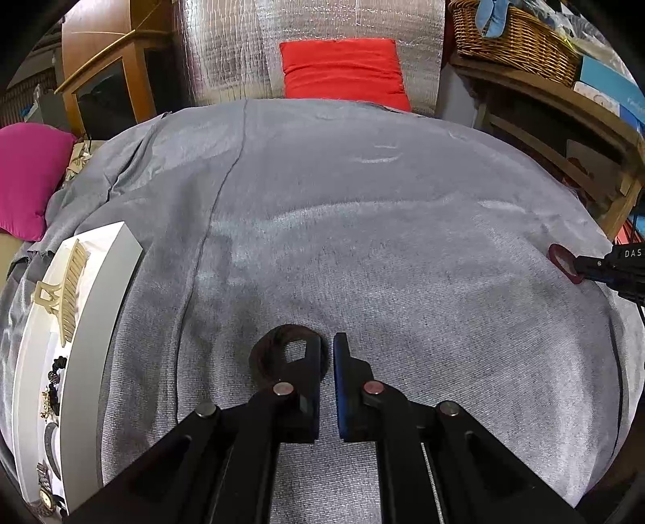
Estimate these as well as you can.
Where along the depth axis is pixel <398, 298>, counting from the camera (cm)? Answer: Depth: 17 cm.
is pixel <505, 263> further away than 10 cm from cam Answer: Yes
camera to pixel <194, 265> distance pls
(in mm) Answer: Depth: 203 mm.
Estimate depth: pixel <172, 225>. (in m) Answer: I'd estimate 0.22 m.
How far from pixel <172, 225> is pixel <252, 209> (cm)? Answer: 9 cm or so.
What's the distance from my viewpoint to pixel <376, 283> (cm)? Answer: Maybe 18 cm.
